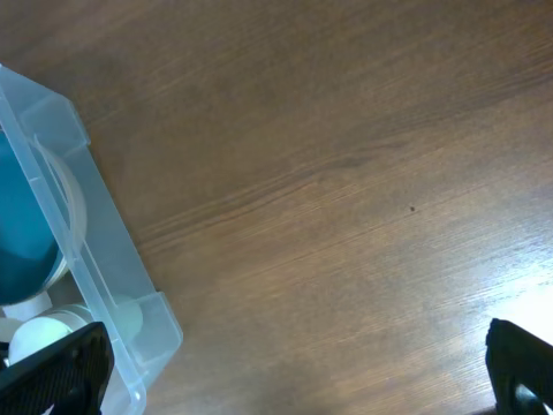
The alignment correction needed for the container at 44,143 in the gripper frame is 26cm left and 3cm down.
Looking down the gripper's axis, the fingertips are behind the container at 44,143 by 30cm.
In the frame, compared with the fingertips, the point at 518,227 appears higher.
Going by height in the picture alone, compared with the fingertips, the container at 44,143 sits higher.
